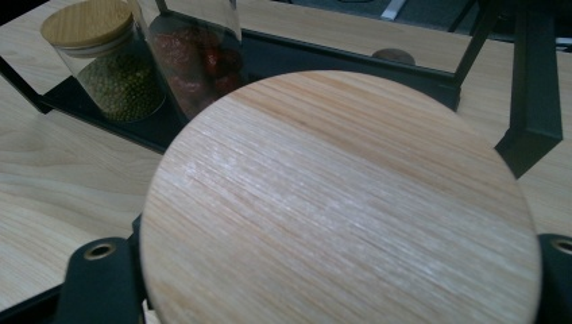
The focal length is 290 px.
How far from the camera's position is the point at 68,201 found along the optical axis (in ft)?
0.775

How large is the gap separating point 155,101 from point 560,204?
0.338m

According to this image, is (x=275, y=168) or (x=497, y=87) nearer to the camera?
(x=275, y=168)

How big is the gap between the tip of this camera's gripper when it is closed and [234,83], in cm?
12.6

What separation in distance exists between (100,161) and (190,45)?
0.498 feet

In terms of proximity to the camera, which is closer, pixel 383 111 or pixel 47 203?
pixel 383 111

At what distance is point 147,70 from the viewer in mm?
249

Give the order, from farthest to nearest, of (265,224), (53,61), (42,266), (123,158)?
(53,61)
(123,158)
(42,266)
(265,224)

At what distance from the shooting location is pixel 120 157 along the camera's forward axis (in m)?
0.263

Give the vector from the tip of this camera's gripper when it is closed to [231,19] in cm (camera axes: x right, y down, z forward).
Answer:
(-4.4, -9.9, 7.7)

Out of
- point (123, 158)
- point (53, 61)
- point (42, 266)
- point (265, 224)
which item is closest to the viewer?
point (265, 224)

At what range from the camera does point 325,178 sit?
69 millimetres

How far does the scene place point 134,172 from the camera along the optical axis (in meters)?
0.252

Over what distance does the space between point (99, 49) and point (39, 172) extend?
13.1cm

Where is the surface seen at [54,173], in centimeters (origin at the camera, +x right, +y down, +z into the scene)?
(-20.3, 1.0, 25.5)

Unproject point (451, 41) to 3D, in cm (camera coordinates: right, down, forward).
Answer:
(20.5, -14.9, 36.0)

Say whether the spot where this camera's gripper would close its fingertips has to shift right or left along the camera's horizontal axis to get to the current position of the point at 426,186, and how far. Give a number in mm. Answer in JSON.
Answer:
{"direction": "right", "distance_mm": 23}

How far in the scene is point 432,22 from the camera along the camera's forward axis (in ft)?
5.403

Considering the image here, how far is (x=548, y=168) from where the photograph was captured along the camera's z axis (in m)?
0.232

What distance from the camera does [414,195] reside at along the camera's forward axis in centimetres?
6.5

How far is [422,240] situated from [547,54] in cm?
9.9

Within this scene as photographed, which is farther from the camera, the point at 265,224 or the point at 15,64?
the point at 15,64

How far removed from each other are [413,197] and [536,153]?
0.054 metres

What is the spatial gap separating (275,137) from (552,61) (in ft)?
0.345

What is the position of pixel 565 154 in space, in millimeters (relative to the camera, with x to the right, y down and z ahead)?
(229, -6, 238)

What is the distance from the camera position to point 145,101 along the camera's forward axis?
26.2cm

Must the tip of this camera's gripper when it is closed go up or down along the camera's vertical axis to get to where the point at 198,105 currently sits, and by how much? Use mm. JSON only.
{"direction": "up", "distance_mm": 47}
